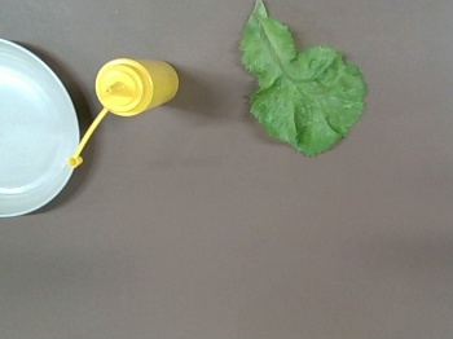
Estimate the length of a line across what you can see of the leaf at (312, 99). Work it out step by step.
Real span ≈ 14.3 cm
Edge pixels: (242, 52), (351, 126)
Apparent span = √((351 − 242)² + (126 − 52)²) = 132 px
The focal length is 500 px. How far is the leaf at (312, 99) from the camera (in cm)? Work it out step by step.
Depth = focal length × real span ÷ apparent span = 500 × 14.3 ÷ 132 = 54.2 cm
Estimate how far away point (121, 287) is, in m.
0.61
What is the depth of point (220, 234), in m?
0.59
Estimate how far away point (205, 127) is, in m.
0.56
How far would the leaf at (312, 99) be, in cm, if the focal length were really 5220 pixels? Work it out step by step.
Depth = focal length × real span ÷ apparent span = 5220 × 14.3 ÷ 132 = 565.5 cm
